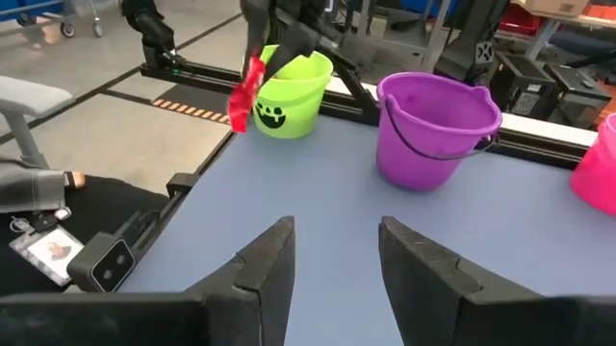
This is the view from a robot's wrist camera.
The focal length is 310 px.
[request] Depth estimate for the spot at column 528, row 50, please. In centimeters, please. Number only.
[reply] 261.5
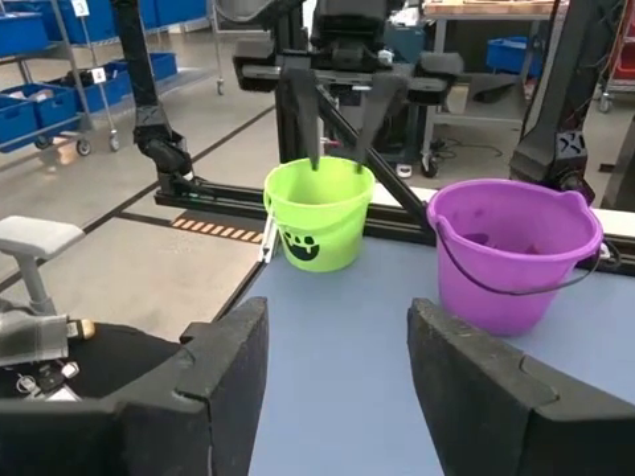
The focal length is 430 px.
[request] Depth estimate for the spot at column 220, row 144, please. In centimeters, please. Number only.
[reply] 335.6
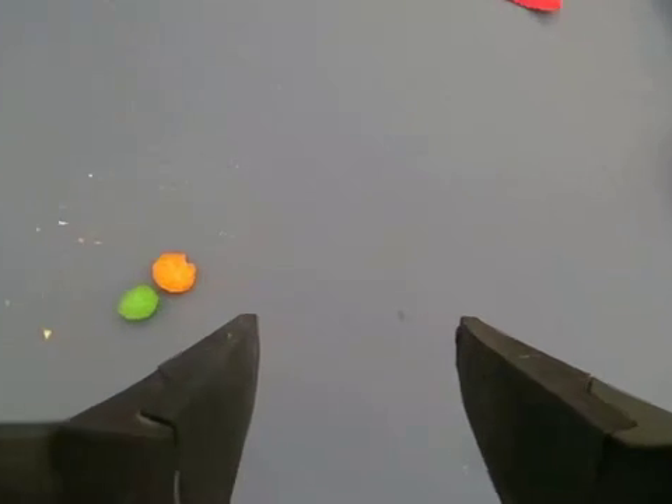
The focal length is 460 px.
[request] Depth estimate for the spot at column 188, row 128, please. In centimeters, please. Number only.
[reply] 19.9
